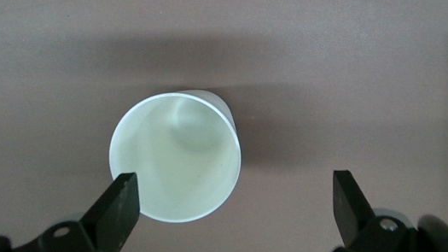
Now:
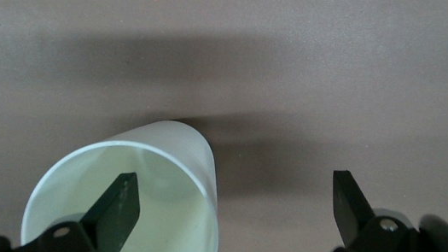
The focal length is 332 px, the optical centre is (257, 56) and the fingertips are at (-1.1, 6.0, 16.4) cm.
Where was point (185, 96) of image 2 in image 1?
[210, 71]
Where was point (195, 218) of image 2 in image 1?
[220, 159]
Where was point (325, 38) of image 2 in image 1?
[319, 26]
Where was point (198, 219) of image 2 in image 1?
[222, 160]
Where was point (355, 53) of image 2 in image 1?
[342, 38]
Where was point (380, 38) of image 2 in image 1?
[362, 26]
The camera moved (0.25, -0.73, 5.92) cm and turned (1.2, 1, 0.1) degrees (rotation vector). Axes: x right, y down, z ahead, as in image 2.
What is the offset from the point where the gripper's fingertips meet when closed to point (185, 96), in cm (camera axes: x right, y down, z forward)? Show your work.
In image 1: (210, 71)
Lens distortion: small
With the camera's turn undone = (210, 71) rotated by (-1.2, -1, -0.1) degrees = (204, 78)
Parallax in x = 204 - 185 = 19 px
Pixels from centre = 204 - 257 = -53 px
Depth = (focal length × move right - pixels from centre × move ahead) / parallax = (332 × 0.25 - (-53) × 5.92) / 19 = (83 - (-313.76)) / 19 = 396.76 / 19 = 20.9 cm
Right of the camera = (x - centre x) × depth / focal length = (185 - 257) × 20.9 / 332 = -4.5 cm
Down from the camera = (y - centre y) × depth / focal length = (96 - 56) × 20.9 / 332 = 2.5 cm
From the fingertips = (right, down, depth) - fingertips = (-4.5, 2.5, 20.9) - (-1.1, 6.0, 16.4) = (-3.4, -3.5, 4.5) cm
Between the fingers? no
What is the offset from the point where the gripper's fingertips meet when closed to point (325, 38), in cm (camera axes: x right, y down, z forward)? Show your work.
In image 1: (319, 26)
Lens distortion: small
With the camera's turn undone = (319, 26) rotated by (-1.2, -1, -0.1) degrees = (313, 33)
Parallax in x = 313 - 325 = -12 px
Pixels from centre = 313 - 257 = 56 px
Depth = (focal length × move right - pixels from centre × move ahead) / parallax = (332 × 0.25 - 56 × 5.92) / (-12) = (83 - 331.52) / (-12) = -248.52 / (-12) = 20.7 cm
Right of the camera = (x - centre x) × depth / focal length = (325 - 257) × 20.7 / 332 = 4.2 cm
Down from the camera = (y - centre y) × depth / focal length = (38 - 56) × 20.7 / 332 = -1.1 cm
From the fingertips = (right, down, depth) - fingertips = (4.2, -1.1, 20.7) - (-1.1, 6.0, 16.4) = (5.3, -7.1, 4.3) cm
Between the fingers? no
